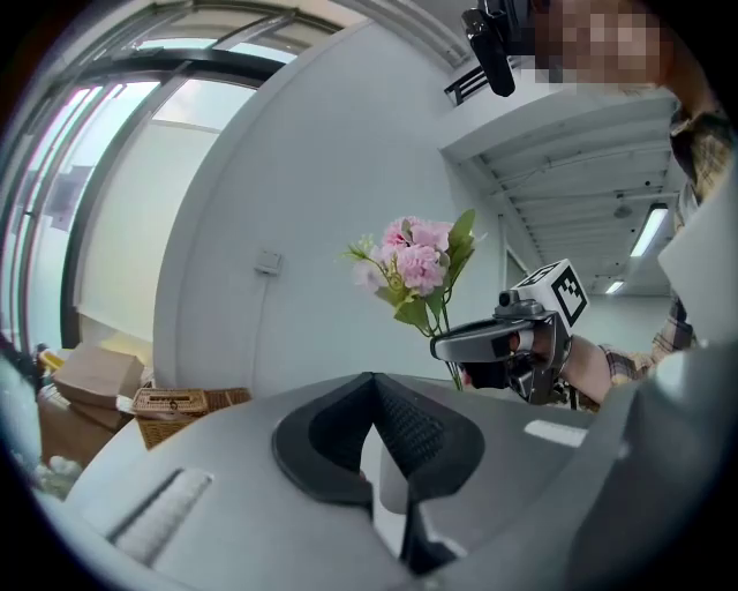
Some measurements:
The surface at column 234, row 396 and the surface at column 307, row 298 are 41 cm apart.
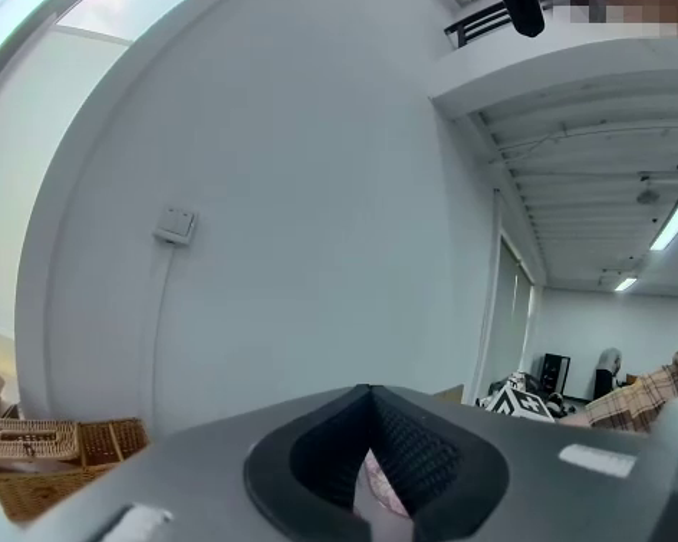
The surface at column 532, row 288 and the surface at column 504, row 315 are 227 cm apart.
